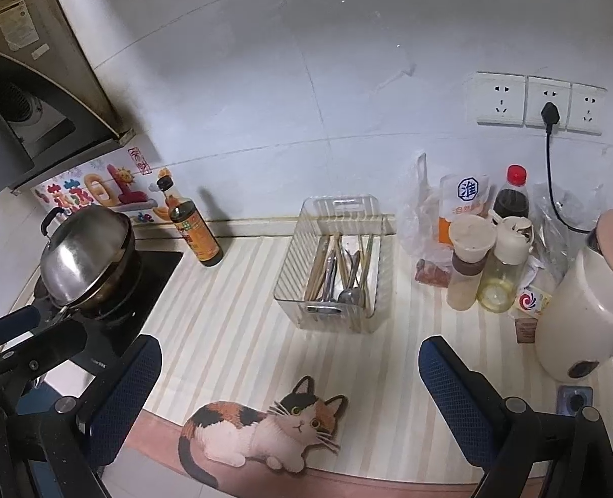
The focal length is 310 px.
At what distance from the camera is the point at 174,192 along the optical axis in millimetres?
617

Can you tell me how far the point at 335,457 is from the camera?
388 mm

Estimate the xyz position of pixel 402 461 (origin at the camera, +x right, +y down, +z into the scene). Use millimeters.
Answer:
(143, 305, 356)

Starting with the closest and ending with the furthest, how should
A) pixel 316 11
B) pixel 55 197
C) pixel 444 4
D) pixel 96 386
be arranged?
pixel 96 386 → pixel 444 4 → pixel 316 11 → pixel 55 197

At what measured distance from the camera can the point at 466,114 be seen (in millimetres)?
428

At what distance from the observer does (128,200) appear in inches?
32.17

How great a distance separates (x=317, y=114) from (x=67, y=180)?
0.892 metres

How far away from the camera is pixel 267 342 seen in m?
0.560

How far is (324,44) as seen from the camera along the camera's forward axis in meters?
0.402

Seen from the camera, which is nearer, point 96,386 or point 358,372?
point 96,386

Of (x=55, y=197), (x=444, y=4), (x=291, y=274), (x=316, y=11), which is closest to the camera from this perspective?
(x=444, y=4)

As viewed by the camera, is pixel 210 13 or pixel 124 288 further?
pixel 124 288

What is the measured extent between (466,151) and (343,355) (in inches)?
16.30

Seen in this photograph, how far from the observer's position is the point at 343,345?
52.0cm

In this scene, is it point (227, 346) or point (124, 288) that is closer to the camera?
point (227, 346)

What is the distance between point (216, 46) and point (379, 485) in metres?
0.734

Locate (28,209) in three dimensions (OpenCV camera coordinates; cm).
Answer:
(-117.9, -16.9, 92.2)

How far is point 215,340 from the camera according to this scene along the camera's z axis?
1.930 ft

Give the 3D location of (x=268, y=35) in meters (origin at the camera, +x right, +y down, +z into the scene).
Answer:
(-0.056, -0.339, 0.406)

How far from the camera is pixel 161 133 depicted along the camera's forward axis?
0.605 m

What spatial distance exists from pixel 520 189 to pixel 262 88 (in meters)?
0.458

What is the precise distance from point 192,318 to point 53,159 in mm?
590

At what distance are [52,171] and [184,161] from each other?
1.487ft
